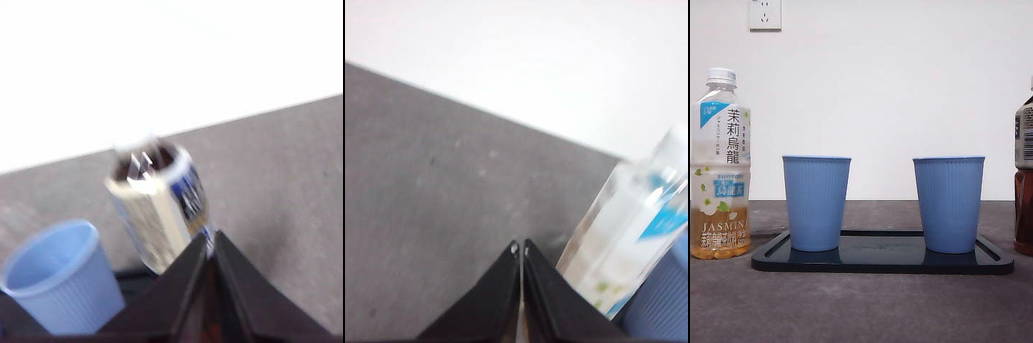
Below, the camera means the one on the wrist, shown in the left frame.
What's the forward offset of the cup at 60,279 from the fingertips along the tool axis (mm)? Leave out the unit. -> 104
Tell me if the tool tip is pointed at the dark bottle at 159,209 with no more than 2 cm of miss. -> No
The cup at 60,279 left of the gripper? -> Yes
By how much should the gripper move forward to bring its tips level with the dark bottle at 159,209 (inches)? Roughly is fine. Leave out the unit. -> 3
